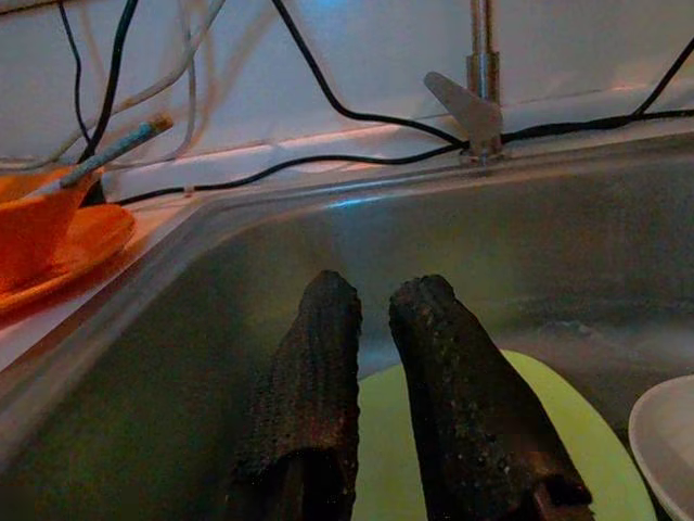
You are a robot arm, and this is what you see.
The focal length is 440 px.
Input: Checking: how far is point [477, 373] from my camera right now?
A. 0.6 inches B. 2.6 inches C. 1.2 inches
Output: B
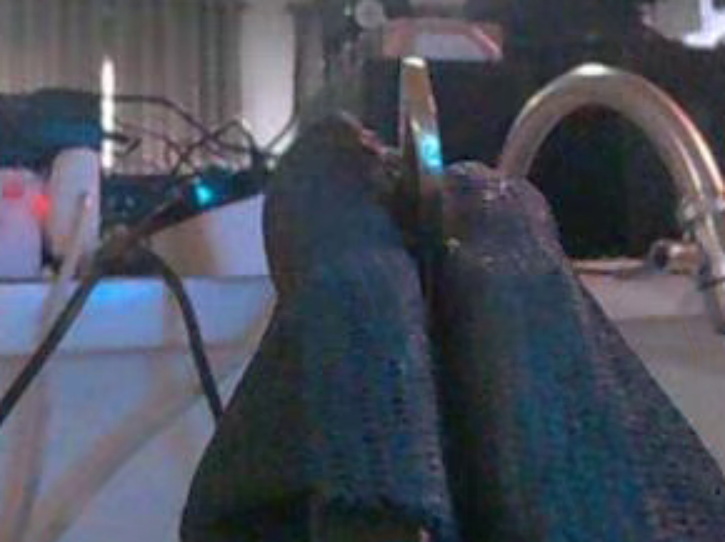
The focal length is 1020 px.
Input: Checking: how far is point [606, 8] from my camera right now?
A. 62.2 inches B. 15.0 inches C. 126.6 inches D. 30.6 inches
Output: D
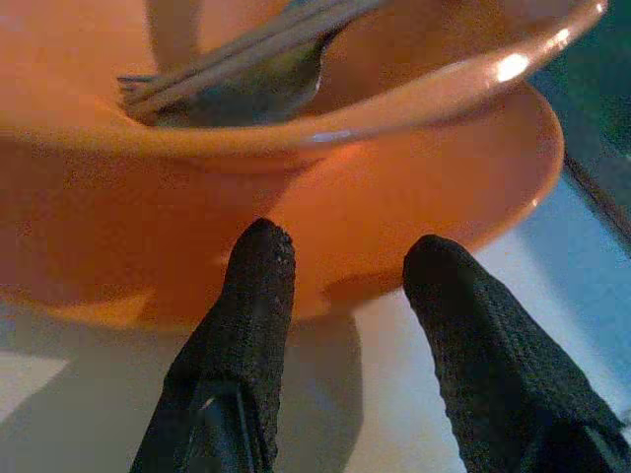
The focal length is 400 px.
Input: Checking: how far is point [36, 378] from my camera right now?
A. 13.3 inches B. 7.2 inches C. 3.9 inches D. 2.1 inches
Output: C
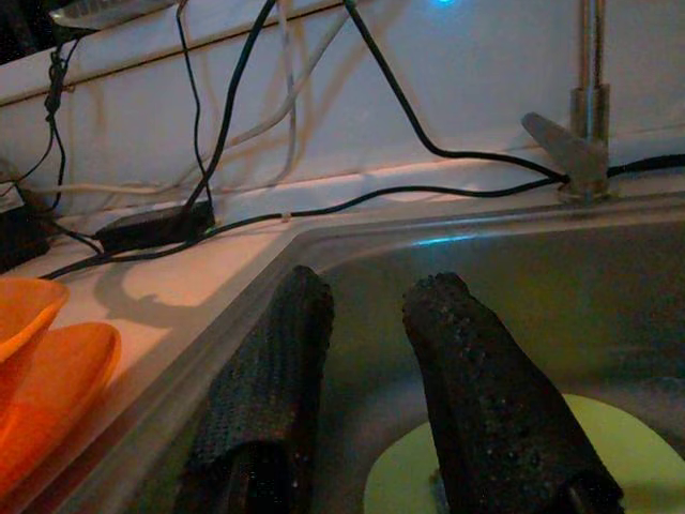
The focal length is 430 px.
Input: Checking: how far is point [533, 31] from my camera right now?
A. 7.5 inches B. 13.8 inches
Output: B
